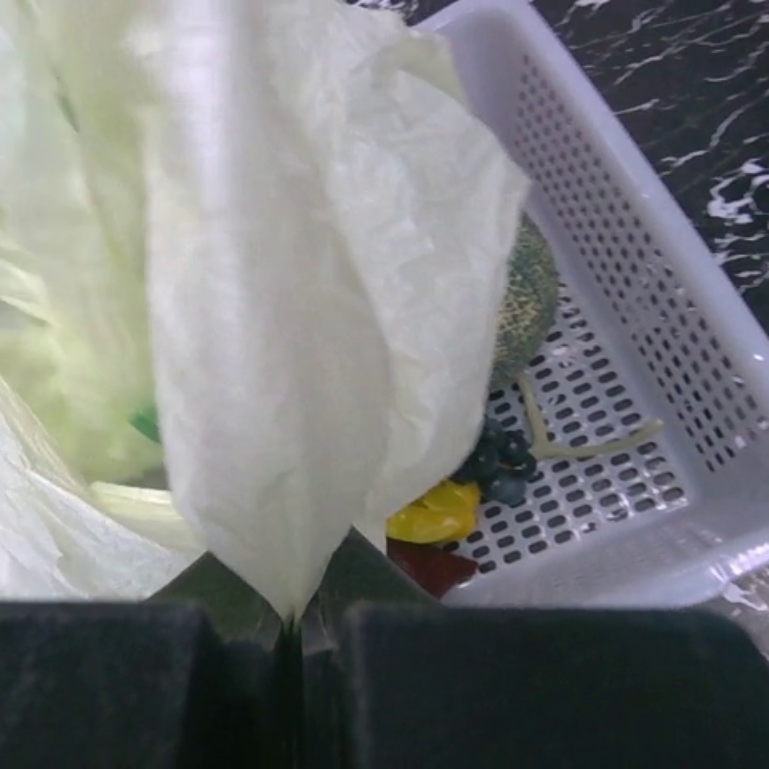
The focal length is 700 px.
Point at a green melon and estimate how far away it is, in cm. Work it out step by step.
Location: (532, 276)
Endpoints: (514, 380), (542, 236)
Size in the image = √((542 - 514)² + (380 - 236)²) = 147 px
Real size ≈ 7.9 cm
Depth = focal length · real size / size in the image = 700 · 7.9 / 147 = 37.6 cm
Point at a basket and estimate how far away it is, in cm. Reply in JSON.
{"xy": [636, 529], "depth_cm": 38.4}
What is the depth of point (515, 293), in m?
0.349
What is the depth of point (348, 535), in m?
0.102
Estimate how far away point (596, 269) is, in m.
0.413
